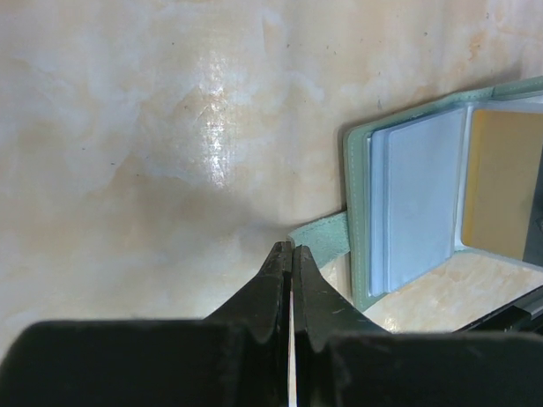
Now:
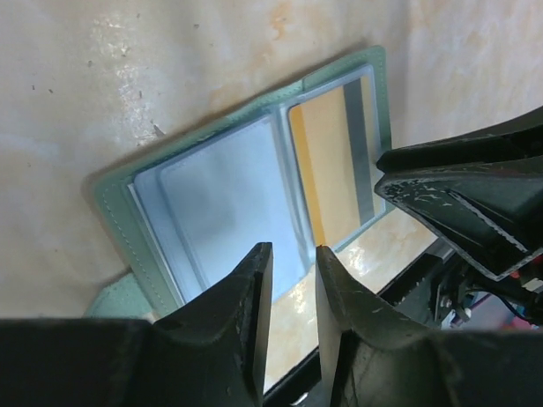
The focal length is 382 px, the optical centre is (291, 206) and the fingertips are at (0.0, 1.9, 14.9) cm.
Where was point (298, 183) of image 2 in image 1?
[464, 176]
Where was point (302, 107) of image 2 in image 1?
[487, 112]
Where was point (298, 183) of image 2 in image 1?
[464, 176]
